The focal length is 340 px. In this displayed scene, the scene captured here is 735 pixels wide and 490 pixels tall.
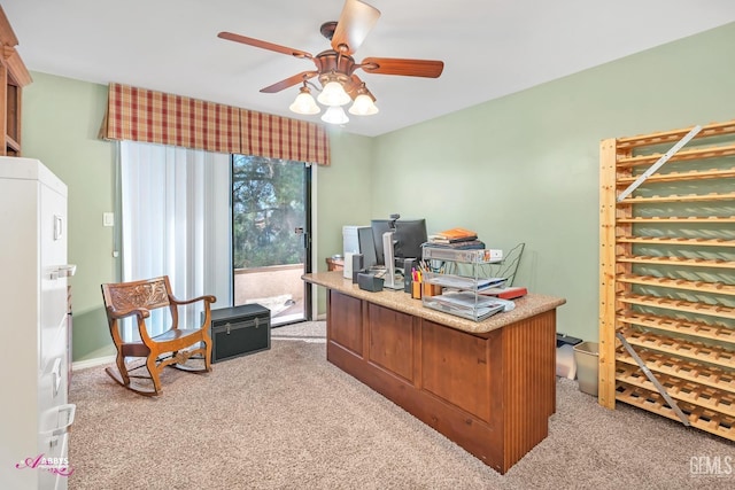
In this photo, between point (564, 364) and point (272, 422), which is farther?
point (564, 364)

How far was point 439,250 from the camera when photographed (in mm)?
1960

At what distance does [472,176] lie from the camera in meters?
3.66

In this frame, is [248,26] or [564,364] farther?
[564,364]

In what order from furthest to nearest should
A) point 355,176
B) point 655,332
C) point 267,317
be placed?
1. point 355,176
2. point 267,317
3. point 655,332

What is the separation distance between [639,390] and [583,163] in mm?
1746

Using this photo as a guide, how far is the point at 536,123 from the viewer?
10.2 feet

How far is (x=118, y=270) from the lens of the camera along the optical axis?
3.23m

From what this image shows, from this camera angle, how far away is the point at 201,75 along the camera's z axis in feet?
9.50

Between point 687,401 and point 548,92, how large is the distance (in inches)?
98.1

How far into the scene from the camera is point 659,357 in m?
2.36

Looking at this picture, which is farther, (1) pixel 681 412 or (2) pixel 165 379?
(2) pixel 165 379

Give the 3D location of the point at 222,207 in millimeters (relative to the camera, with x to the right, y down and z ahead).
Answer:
(-1577, -411, 3721)

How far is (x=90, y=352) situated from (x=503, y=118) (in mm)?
4446

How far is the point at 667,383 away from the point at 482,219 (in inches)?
76.0

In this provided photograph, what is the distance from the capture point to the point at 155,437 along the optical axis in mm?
2064

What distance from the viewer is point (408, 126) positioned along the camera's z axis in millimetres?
4414

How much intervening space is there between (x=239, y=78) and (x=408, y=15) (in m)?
1.64

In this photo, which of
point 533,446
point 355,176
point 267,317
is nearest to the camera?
point 533,446

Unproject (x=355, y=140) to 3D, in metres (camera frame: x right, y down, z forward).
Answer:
(-0.17, -1.47, 4.82)

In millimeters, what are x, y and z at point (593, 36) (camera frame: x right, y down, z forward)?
(1494, -1384, 2270)

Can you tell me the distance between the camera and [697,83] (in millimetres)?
2273

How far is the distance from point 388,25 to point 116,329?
2888mm
